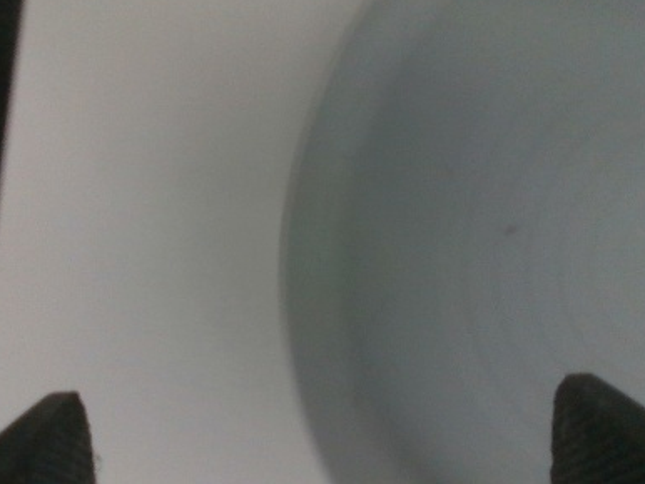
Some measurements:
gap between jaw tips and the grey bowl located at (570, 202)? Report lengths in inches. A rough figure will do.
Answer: 4
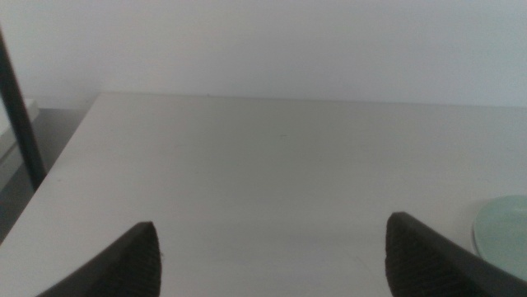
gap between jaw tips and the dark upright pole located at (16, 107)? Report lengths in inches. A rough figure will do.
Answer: 16
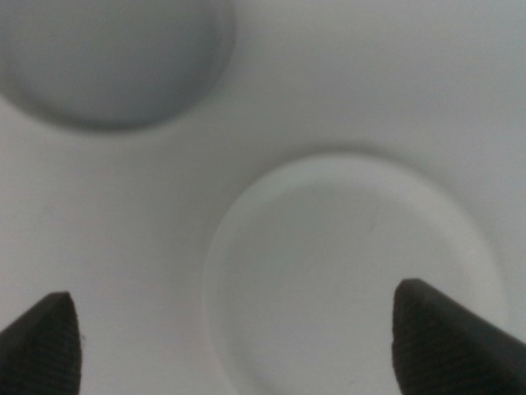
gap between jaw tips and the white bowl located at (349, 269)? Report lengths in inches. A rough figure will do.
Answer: 9
